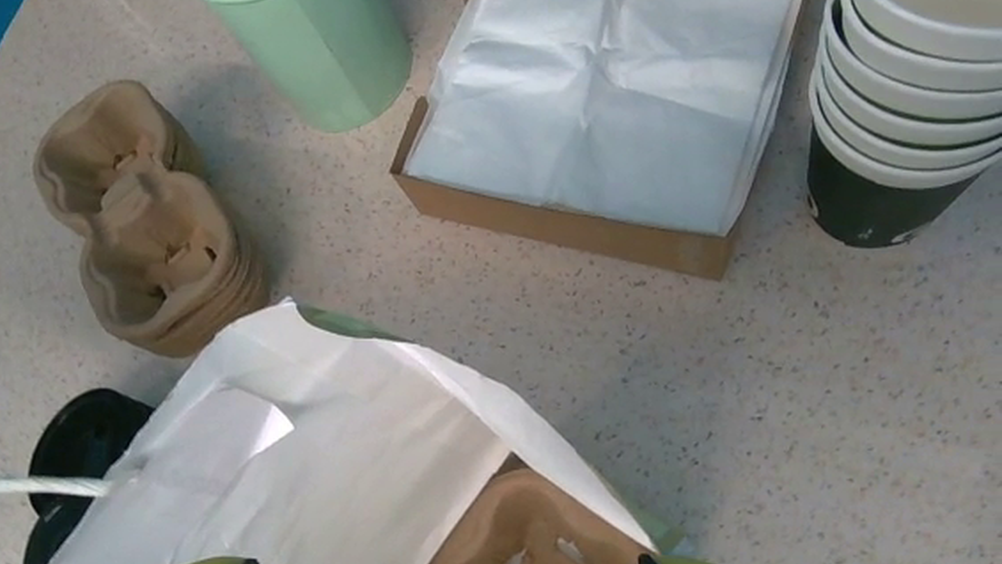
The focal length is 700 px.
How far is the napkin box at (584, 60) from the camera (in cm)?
45.2
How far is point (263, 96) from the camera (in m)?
0.576
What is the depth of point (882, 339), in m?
0.370
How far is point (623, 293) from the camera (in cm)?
42.4
